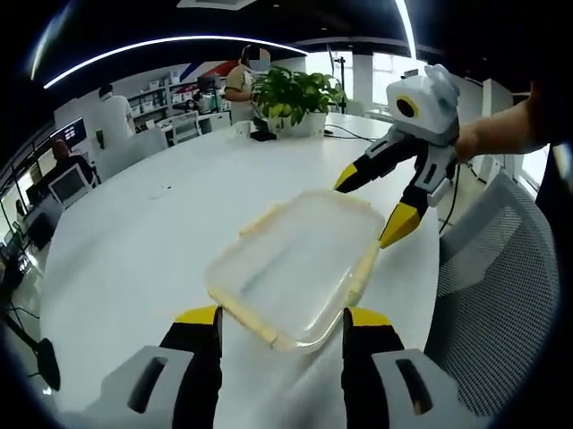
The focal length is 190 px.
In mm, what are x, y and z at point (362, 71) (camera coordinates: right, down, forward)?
(2360, -4492, 3949)

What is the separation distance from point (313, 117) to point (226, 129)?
0.635 meters

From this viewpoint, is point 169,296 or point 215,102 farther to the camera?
point 215,102

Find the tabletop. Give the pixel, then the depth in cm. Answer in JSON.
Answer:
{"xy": [134, 242], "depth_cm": 26.9}

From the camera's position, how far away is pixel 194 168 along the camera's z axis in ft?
1.724

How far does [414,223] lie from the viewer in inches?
5.50

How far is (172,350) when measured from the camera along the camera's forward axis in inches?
2.08

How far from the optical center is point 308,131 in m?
0.726

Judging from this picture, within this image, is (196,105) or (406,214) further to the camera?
(196,105)

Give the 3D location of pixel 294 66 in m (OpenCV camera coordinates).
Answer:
(0.376, -5.359, 4.931)

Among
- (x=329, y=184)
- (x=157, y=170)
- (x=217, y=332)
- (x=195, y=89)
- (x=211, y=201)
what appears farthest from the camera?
(x=195, y=89)

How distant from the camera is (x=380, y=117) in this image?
101.15 inches

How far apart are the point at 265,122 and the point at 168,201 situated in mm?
630

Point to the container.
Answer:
(292, 264)

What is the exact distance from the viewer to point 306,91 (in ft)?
1.970

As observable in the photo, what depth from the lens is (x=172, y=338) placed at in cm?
6.3

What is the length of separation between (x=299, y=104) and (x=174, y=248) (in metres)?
0.675

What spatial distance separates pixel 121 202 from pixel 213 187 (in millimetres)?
315

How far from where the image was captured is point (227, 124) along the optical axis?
3154 millimetres
